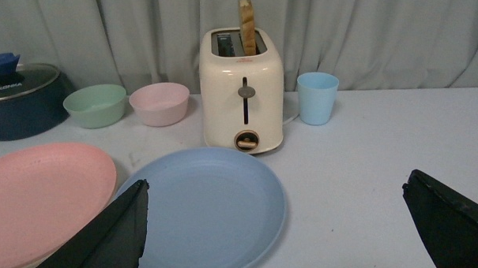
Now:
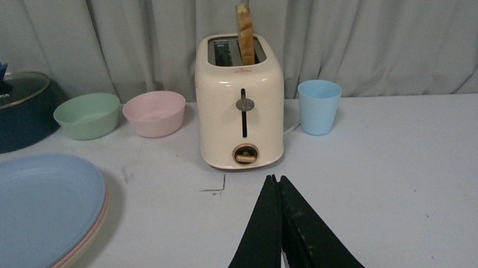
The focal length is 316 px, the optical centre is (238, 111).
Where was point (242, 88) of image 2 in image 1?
[244, 77]
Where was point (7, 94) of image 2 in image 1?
[20, 84]
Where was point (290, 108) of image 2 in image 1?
[290, 100]
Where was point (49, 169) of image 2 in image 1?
[60, 154]
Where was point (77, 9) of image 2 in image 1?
[87, 3]
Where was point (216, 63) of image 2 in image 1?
[219, 54]
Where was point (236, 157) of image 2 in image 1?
[238, 143]
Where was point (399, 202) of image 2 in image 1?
[391, 185]
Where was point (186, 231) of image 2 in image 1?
[190, 210]
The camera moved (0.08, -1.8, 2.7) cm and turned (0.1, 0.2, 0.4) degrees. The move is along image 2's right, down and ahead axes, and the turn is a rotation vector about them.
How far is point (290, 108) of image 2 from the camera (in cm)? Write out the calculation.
Match in image 1: (290, 100)
Lens distortion: small
Corrected for the turn = (290, 100) rotated by (-0.1, -0.2, -0.4) degrees = (289, 100)
Parallax in y = 100 - 108 = -8 px, too small to triangulate
Depth by eye ≈ 68.4 cm
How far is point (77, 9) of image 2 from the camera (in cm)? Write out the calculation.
Match in image 1: (87, 3)
Lens distortion: small
Corrected for the turn = (87, 3) rotated by (-0.1, -0.2, -0.4) degrees = (85, 4)
Parallax in x = 85 - 77 = 8 px, too small to triangulate
Depth by eye ≈ 59.4 cm
